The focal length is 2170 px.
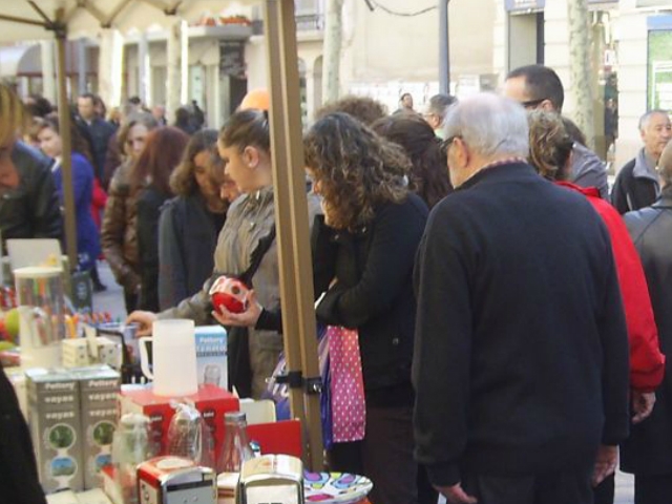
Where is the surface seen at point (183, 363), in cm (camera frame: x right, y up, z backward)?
(-40, -29, -566)

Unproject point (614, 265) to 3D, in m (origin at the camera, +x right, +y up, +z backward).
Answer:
(0.76, -0.04, -5.93)

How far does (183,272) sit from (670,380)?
3.45m

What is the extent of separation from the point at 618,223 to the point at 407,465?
3.79 feet

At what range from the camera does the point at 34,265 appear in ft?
30.7

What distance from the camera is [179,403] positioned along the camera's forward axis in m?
5.38

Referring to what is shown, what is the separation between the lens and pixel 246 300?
682cm

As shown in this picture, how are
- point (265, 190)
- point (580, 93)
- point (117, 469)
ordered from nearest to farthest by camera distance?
point (117, 469)
point (265, 190)
point (580, 93)

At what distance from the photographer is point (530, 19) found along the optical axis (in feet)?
118

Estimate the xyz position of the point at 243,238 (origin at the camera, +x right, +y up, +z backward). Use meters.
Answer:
(-0.33, 0.05, -7.67)

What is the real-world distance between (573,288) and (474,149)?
466 millimetres

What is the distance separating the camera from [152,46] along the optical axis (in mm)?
71144

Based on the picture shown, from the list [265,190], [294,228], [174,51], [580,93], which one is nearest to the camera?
[294,228]

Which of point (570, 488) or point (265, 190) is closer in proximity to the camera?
point (570, 488)

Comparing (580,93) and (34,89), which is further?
(34,89)

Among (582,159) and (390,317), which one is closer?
(390,317)

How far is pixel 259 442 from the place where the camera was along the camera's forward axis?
19.0ft

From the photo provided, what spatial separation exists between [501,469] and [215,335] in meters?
1.06

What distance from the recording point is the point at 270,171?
25.0 ft

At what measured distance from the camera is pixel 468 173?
578 cm

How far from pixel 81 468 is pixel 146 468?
751 mm

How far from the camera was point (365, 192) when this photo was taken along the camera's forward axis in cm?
714

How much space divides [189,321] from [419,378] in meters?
0.71
